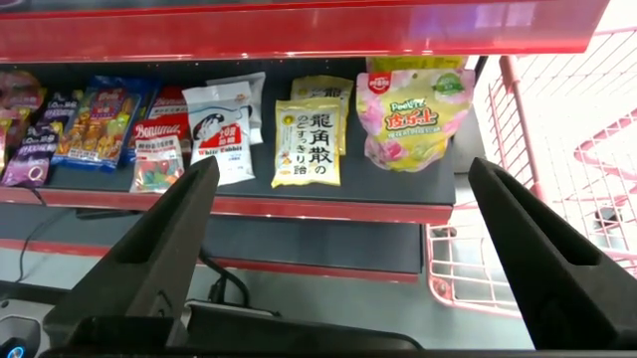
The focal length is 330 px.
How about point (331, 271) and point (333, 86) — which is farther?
point (331, 271)

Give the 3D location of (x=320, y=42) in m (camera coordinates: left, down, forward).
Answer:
(-0.005, -0.100, 0.237)

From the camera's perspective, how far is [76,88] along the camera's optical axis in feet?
2.65

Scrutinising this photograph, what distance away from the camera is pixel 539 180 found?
34.0 centimetres

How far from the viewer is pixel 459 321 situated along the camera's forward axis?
3.000 ft

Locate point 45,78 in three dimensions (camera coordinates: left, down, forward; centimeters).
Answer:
(67.3, -25.5, 81.5)

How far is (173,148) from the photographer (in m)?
0.65

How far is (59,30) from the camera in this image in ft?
0.84

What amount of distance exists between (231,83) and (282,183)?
0.794ft

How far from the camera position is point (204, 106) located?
26.34 inches

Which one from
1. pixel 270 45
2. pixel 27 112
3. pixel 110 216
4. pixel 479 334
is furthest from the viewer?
pixel 110 216

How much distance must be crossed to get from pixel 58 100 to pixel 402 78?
2.656 ft

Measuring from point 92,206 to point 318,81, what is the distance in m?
0.56

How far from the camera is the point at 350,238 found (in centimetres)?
98.6

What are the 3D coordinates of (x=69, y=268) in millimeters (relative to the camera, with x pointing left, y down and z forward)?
(850, 312, 1129)

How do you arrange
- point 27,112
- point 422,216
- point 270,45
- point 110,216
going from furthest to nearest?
point 110,216
point 27,112
point 422,216
point 270,45

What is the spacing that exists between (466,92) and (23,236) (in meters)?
1.40

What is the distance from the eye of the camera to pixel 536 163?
34.8cm

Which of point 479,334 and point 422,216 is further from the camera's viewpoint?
point 479,334

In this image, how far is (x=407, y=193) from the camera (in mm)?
599

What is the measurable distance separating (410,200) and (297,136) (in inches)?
9.69

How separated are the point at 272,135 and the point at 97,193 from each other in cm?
38.5

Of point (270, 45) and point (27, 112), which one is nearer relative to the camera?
point (270, 45)
